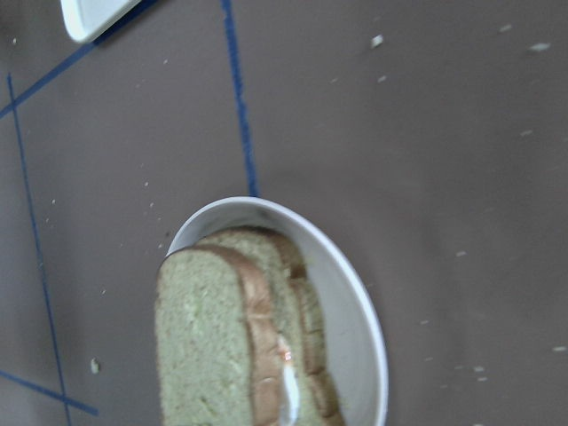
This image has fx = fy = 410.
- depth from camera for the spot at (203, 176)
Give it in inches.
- roughly 13.0 inches
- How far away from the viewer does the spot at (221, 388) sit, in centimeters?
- roughly 24.7 centimeters
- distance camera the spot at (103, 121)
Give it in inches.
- roughly 16.2 inches
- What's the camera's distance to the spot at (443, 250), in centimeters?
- roughly 22.0 centimeters
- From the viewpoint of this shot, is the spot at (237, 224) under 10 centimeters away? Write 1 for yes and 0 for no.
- 0
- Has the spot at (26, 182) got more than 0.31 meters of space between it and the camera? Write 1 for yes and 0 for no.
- 1
